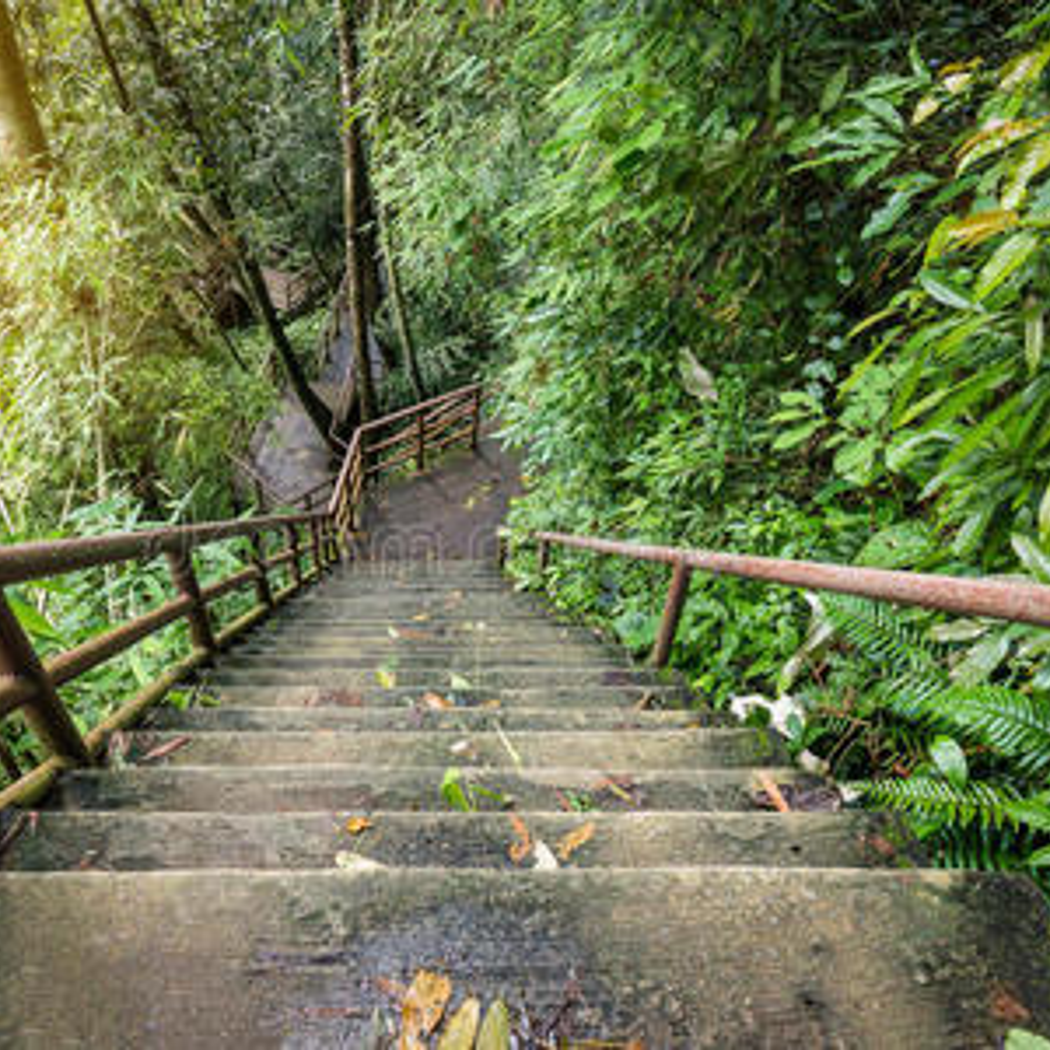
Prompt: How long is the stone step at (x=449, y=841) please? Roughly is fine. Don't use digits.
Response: one hundred thirty-one centimetres

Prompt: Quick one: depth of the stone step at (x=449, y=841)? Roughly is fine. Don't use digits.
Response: one hundred one centimetres

